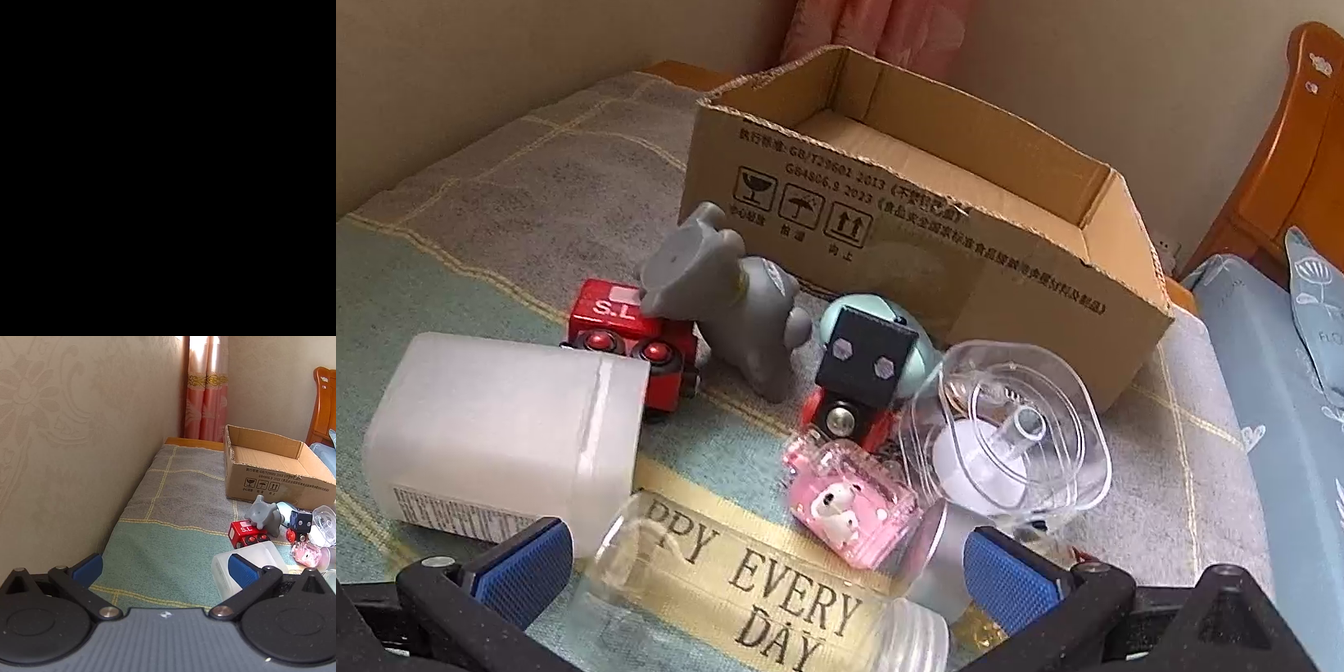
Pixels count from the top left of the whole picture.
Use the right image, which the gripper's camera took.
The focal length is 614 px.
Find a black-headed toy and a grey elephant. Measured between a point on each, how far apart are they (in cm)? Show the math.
Black-headed toy: pixel (865, 366), depth: about 20.2 cm
Grey elephant: pixel (734, 300), depth: about 22.3 cm
Gap across the image: about 5.1 cm
Depth gap = 22.3 - 20.2 = 2.1 cm
Straight-line distance = sqrt(gap across the image^2 + depth gap^2) = sqrt(5.1^2 + 2.1^2) = 5.5 cm
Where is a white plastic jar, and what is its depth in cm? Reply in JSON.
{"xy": [505, 432], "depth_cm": 16.4}
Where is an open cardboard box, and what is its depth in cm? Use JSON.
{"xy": [922, 211], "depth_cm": 25.5}
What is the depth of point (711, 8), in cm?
54.3
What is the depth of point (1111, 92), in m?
1.064
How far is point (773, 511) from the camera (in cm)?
21.2
